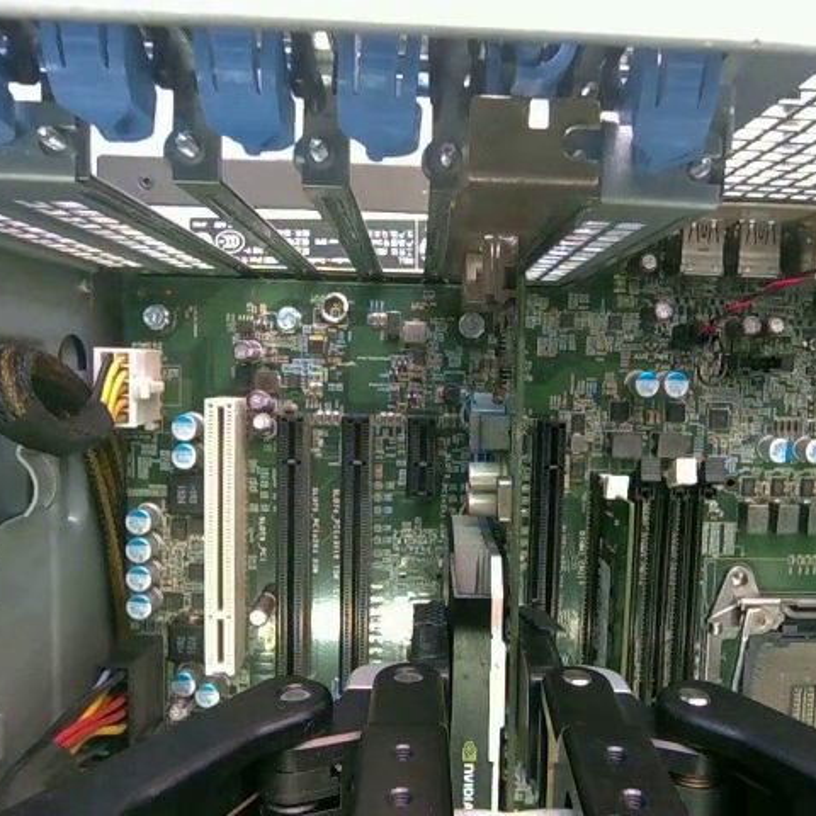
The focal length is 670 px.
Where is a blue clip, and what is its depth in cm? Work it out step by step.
Position in the image: (247, 85)
Edge pixels: (201, 95), (285, 82)
Apparent size = √((285 - 201)² + (95 - 82)²) = 85 px
Real size ≈ 1.2 cm
Distance from the camera = focal length · real size / apparent size = 670 · 1.2 / 85 = 9.5 cm
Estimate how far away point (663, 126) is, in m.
0.096
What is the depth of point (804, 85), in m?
0.108
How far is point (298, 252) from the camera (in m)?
0.177
